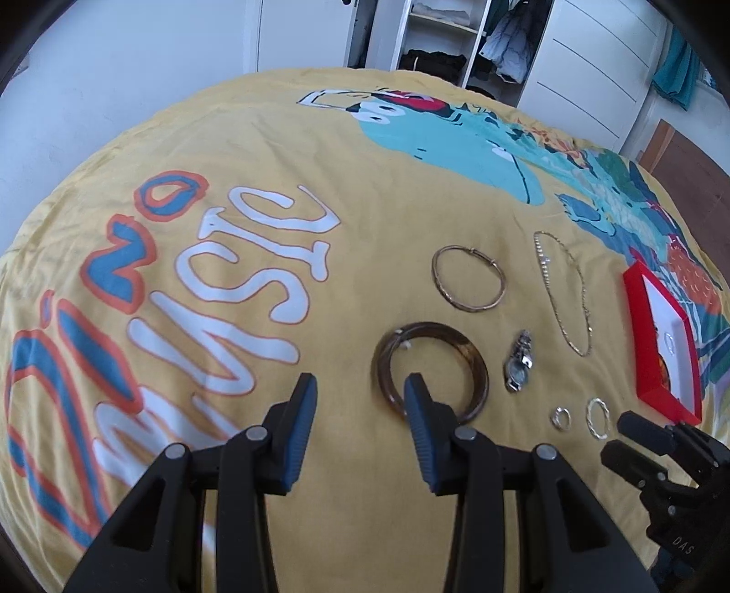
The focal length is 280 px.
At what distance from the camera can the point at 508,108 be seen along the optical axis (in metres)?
0.761

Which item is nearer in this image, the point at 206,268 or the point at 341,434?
the point at 341,434

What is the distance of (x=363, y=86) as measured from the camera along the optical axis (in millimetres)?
572

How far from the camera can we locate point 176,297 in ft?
0.532

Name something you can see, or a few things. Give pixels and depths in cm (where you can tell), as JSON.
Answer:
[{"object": "chain necklace", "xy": [565, 291]}, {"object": "small ring", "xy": [560, 417]}, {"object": "yellow bedspread", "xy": [282, 137], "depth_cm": 30.8}, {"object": "thin gold bangle", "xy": [469, 285]}, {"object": "twisted silver ring", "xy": [597, 417]}, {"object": "dark brown bangle", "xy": [429, 369]}]

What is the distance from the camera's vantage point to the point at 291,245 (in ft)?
0.689

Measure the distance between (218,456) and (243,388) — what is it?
0.075 m

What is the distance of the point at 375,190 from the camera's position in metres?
0.271

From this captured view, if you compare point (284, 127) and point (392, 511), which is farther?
point (284, 127)

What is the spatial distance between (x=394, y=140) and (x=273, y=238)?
0.852 ft

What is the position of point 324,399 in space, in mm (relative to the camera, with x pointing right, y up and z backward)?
(-21, -51, -150)

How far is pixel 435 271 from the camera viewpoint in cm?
22.8

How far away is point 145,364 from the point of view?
0.422ft

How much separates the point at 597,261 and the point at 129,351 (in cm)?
50.6

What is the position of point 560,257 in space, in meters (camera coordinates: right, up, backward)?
(0.237, 0.059, -0.268)

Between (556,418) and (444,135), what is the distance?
0.455 meters

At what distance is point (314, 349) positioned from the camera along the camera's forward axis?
167 millimetres
